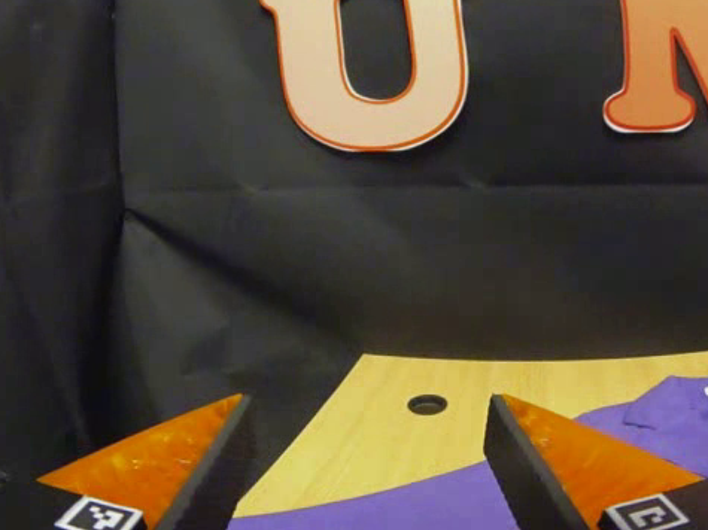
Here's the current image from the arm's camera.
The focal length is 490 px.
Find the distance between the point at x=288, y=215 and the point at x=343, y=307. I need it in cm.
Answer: 20.5
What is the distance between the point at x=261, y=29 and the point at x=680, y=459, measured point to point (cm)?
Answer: 92.3
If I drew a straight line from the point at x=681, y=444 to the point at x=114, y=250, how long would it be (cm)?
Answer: 96.4
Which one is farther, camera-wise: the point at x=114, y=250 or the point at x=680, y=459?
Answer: point at x=114, y=250
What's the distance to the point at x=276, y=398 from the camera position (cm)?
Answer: 91.7
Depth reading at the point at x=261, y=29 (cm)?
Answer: 67.0
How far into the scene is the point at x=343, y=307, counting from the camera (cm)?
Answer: 82.8
